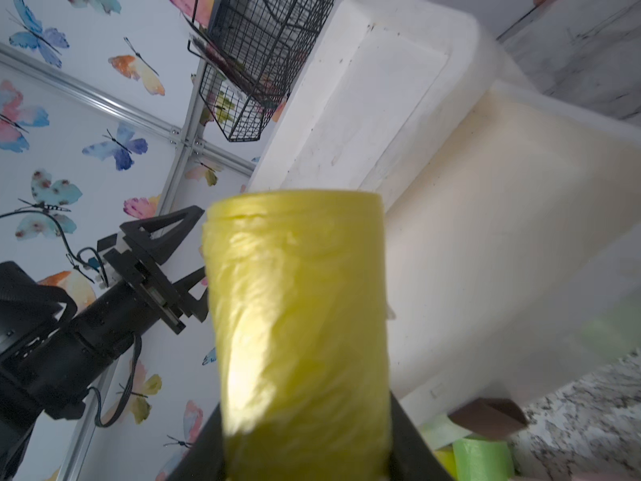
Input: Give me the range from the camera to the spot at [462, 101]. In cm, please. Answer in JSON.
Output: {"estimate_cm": 16.3}
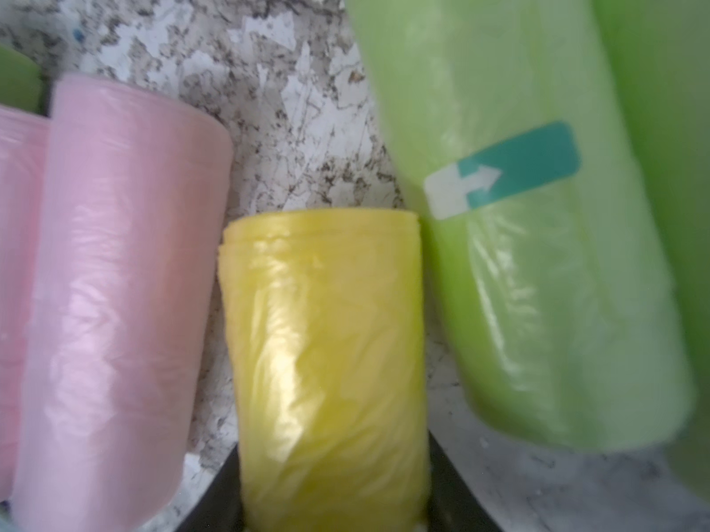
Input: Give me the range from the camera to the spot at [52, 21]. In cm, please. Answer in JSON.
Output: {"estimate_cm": 12.3}
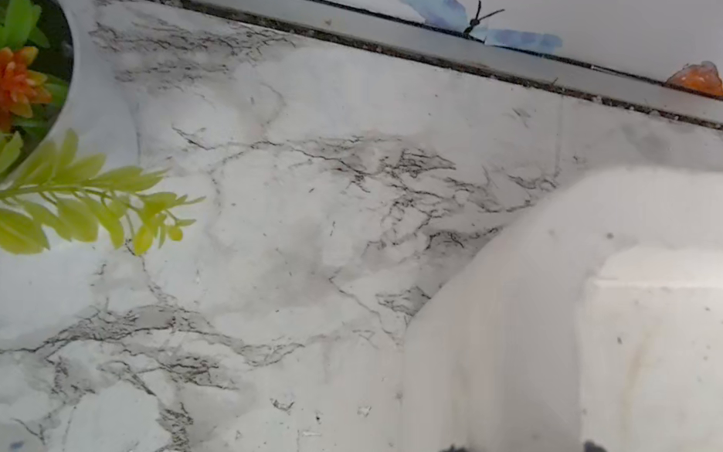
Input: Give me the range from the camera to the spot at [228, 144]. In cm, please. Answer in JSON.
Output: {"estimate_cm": 37.4}
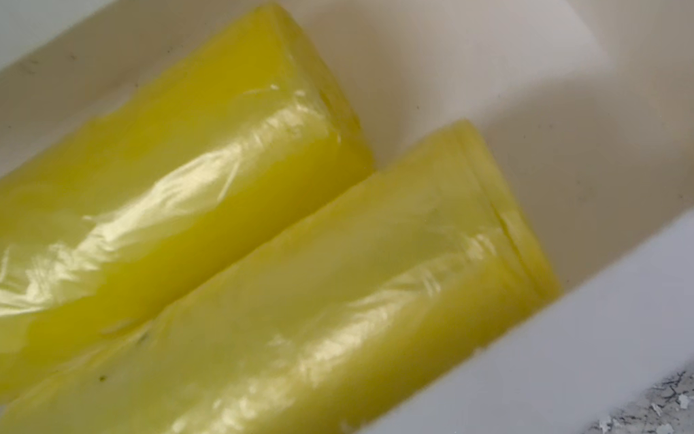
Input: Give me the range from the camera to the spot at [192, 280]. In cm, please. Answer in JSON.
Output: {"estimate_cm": 11.6}
